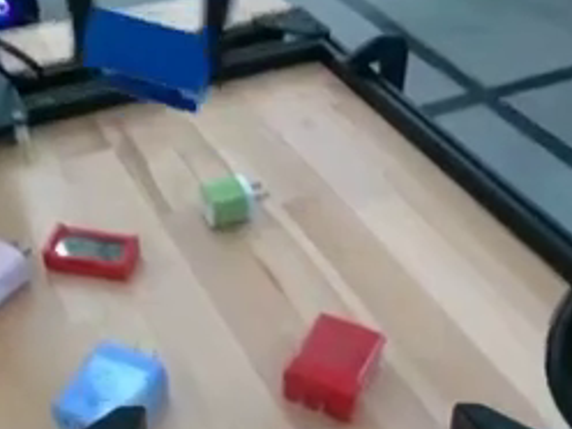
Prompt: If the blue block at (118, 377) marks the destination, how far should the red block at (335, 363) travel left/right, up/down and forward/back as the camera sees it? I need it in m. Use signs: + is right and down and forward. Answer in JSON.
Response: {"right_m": -0.128, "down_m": 0.007, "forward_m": -0.010}

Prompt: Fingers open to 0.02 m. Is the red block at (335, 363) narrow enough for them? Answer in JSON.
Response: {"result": false}

